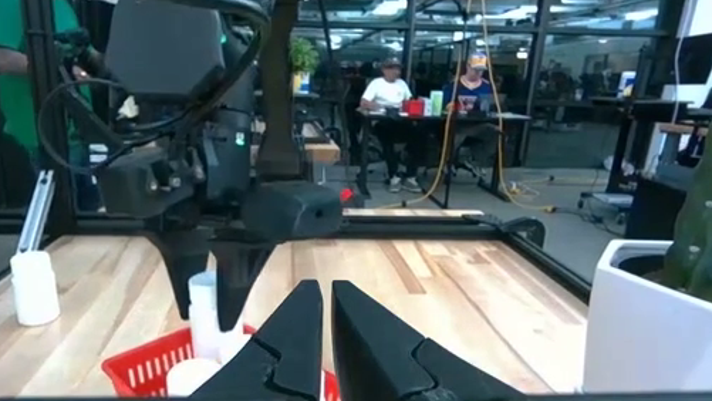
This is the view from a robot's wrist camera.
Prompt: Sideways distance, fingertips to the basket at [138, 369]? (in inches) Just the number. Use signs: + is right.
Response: -4.8

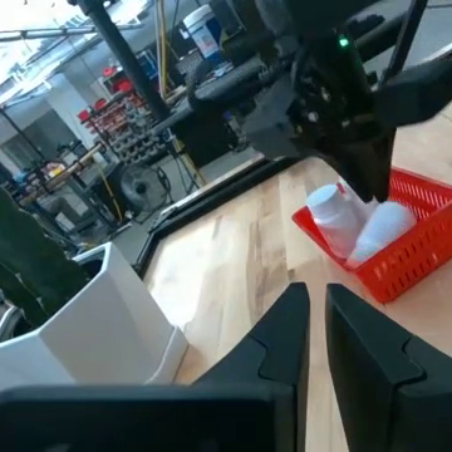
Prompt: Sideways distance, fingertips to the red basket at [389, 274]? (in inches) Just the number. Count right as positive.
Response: 3.2

